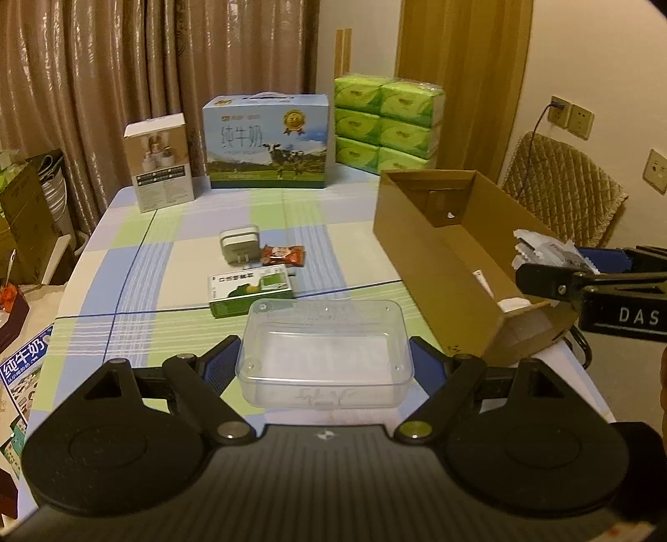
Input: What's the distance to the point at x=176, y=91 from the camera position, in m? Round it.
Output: 1.17 meters
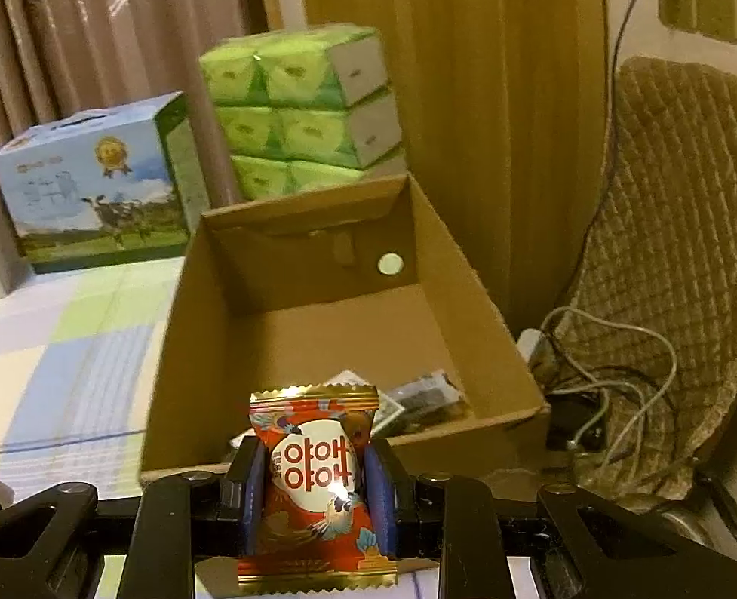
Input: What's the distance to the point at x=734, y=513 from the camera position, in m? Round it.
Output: 0.45 meters
